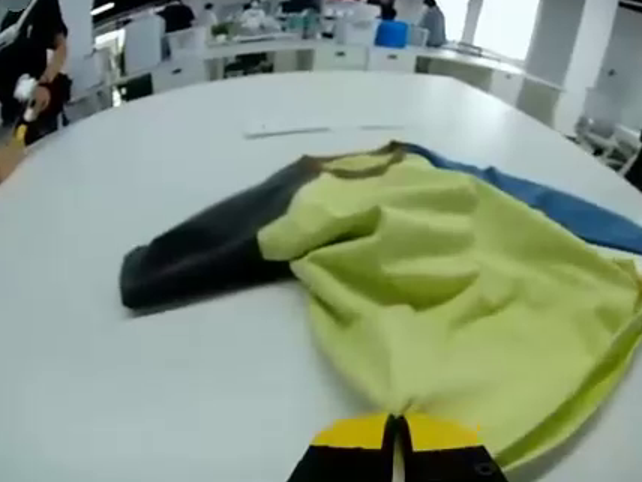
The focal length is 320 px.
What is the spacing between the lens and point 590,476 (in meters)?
0.09

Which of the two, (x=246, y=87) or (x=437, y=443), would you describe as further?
(x=246, y=87)

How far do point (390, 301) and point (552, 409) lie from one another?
12.0 cm

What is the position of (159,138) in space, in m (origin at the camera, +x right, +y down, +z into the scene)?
(-0.296, -0.185, 0.499)

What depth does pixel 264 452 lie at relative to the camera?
134 millimetres

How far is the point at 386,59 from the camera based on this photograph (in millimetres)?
2111

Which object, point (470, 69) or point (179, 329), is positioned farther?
point (470, 69)

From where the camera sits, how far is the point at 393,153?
15.02 inches

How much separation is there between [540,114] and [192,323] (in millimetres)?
4199

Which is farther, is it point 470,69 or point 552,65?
point 552,65

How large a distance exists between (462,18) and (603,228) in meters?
6.09

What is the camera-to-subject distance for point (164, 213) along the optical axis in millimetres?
307

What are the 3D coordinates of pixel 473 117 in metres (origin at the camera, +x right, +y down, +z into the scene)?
(0.308, -0.274, 0.591)

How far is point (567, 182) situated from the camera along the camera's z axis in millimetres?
383

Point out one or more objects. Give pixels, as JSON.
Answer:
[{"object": "white round counter", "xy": [98, 407]}]

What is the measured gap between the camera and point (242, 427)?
145 millimetres

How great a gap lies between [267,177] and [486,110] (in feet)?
2.02

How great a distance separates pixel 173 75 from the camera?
1843 millimetres
